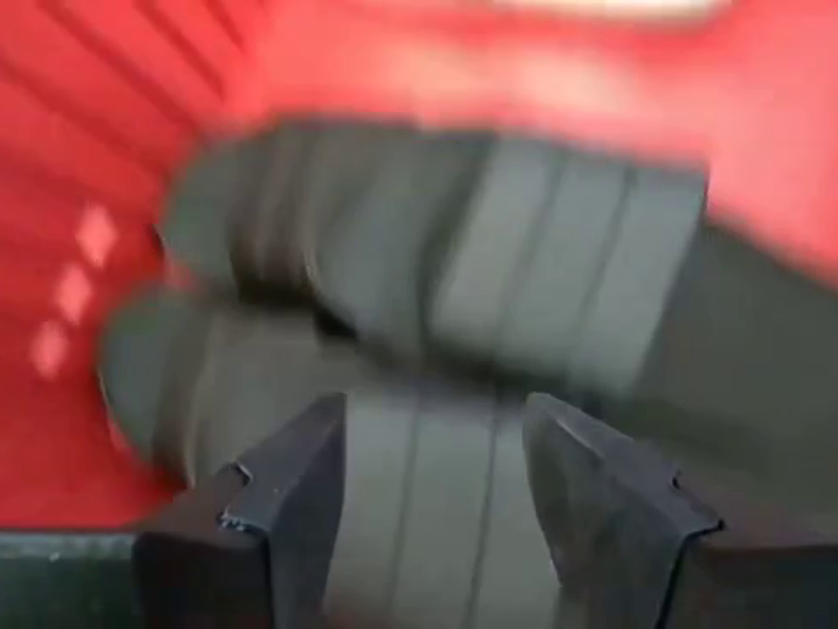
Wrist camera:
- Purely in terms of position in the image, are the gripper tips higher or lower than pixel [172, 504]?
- The gripper tips are higher in the image.
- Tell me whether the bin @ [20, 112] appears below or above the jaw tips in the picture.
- The bin @ [20, 112] appears above the jaw tips in the picture.
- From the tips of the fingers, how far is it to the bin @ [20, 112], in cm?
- The bin @ [20, 112] is 21.3 centimetres away.
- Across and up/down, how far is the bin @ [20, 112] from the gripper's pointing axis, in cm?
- The gripper should go 15.4 centimetres left and 5.7 centimetres up.
